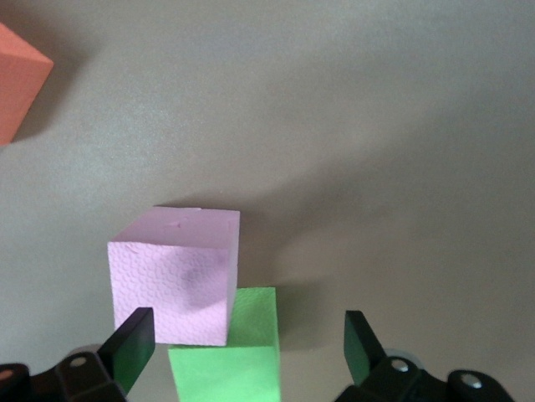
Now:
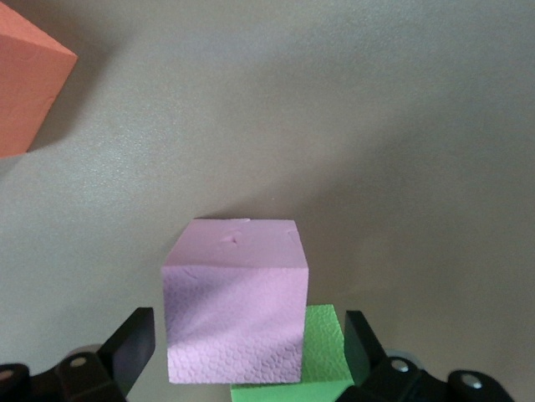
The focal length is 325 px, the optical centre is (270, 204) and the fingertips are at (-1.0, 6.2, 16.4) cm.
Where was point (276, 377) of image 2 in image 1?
[205, 340]
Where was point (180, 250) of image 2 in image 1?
[128, 230]
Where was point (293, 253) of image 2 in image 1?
[223, 237]
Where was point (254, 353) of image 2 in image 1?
[186, 318]
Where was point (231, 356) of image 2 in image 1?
[166, 320]
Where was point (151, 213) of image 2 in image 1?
[116, 200]
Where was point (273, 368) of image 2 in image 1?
[202, 332]
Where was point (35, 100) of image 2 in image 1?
[16, 99]
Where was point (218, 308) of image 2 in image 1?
[155, 279]
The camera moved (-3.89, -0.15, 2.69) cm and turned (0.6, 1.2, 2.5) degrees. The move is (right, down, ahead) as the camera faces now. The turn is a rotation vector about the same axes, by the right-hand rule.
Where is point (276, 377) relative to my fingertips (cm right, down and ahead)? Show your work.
Match in image 1: (205, 340)
Lens distortion: small
Corrected for the turn = (205, 340) rotated by (-0.6, -1.2, -2.5) degrees = (204, 347)
Disparity in x = 204 - 276 = -72 px
Pixels from centre = 204 - 270 = -66 px
Depth = (focal length * move right - pixels from centre * move ahead) / disparity = (325 * (-3.89) - (-66) * 2.69) / (-72) = (-1264.25 - (-177.54)) / (-72) = -1086.71 / (-72) = 15.1 cm
Right of the camera = (x - centre x) * depth / focal length = (276 - 270) * 15.1 / 325 = 0.3 cm
Down from the camera = (y - centre y) * depth / focal length = (377 - 204) * 15.1 / 325 = 8.0 cm
Offset = (right, down, depth) - fingertips = (0.3, 8.0, 15.1) - (-1.0, 6.2, 16.4) = (1.3, 1.8, -1.3) cm
Would the fingertips close on that exact spot? maybe
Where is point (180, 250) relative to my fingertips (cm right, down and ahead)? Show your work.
Match in image 1: (128, 230)
Lens distortion: small
Corrected for the turn = (128, 230) rotated by (-0.6, -1.2, -2.5) degrees = (121, 240)
Disparity in x = 121 - 180 = -59 px
Pixels from centre = 121 - 270 = -149 px
Depth = (focal length * move right - pixels from centre * move ahead) / disparity = (325 * (-3.89) - (-149) * 2.69) / (-59) = (-1264.25 - (-400.81)) / (-59) = -863.44 / (-59) = 14.6 cm
Right of the camera = (x - centre x) * depth / focal length = (180 - 270) * 14.6 / 325 = -4.0 cm
Down from the camera = (y - centre y) * depth / focal length = (250 - 204) * 14.6 / 325 = 2.1 cm
Offset = (right, down, depth) - fingertips = (-4.0, 2.1, 14.6) - (-1.0, 6.2, 16.4) = (-3.0, -4.1, -1.8) cm
Would the fingertips close on that exact spot? no
